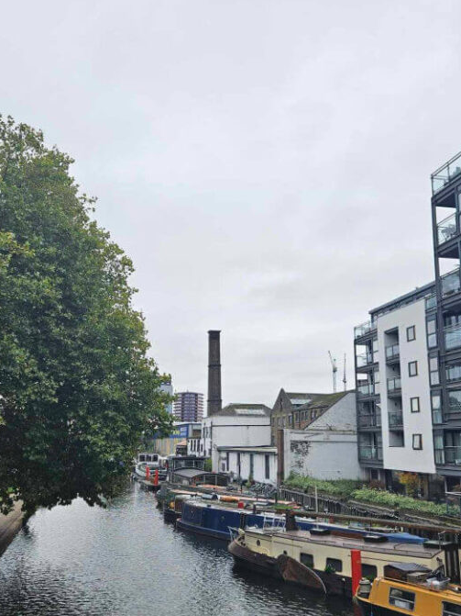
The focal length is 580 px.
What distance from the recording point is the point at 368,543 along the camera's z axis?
2887 cm

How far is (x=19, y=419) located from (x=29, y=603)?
27.1 ft

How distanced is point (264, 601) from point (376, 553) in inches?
222

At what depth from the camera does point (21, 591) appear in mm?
27153

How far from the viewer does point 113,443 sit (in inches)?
958

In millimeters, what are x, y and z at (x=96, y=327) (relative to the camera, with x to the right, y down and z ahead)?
(-5772, 836, 25182)

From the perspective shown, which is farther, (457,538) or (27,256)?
(457,538)

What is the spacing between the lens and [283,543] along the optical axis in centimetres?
3091

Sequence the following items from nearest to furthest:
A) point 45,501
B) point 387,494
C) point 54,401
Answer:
point 54,401, point 45,501, point 387,494

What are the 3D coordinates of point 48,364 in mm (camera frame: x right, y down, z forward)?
(-7295, 2279, 23384)

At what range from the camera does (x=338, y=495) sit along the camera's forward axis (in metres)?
51.8

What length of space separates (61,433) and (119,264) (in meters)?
9.86

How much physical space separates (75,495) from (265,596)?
10.3 meters

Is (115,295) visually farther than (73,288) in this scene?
Yes

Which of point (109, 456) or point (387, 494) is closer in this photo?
point (109, 456)

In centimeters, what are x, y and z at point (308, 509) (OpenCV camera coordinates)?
(642, 1661, 4777)

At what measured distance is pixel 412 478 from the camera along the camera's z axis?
162ft

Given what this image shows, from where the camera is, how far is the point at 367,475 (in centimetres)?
6273

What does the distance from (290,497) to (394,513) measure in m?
17.7

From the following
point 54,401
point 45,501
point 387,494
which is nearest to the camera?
point 54,401

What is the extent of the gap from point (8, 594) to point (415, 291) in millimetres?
41051

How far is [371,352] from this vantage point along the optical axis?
2415 inches

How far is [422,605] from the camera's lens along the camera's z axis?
67.4ft
